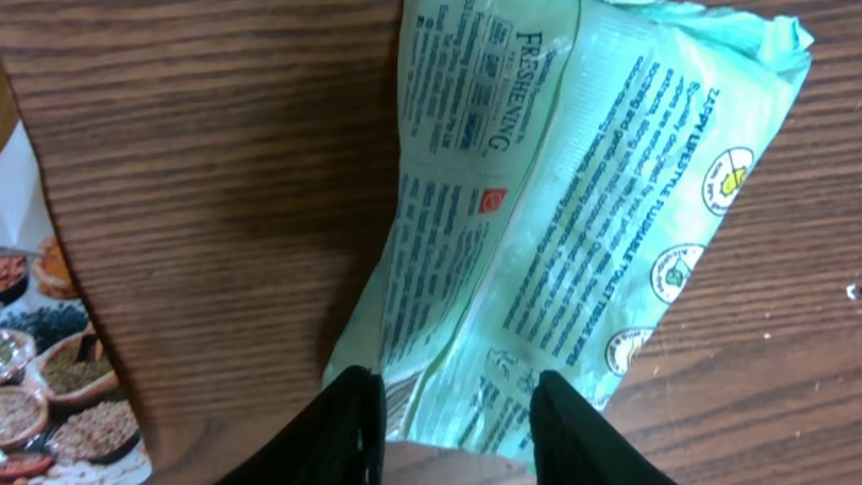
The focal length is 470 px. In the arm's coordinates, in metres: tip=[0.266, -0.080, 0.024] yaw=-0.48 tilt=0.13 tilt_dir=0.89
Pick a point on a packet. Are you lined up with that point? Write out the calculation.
Packet: at (595, 96)
Where the gripper would land: (449, 362)
Error right in the image ≈ 0.024 m
Error up in the image ≈ 0.058 m
Image right, in the arm's axes = (cos(yaw), sin(yaw)) = (cos(-0.48), sin(-0.48)) = (0.887, -0.462)
Image up, in the arm's axes = (-sin(yaw), cos(yaw)) = (0.462, 0.887)
Move = error right · image right + error up · image up = 0.024 · (0.887, -0.462) + 0.058 · (0.462, 0.887) = (0.048, 0.040) m
Goal = tip + move = (0.266, -0.080) + (0.048, 0.040) = (0.314, -0.040) m
Length of the move = √(0.048² + 0.040²) = 0.062 m
Lined up (within 0.02 m)? 0.062 ≥ 0.02, so no
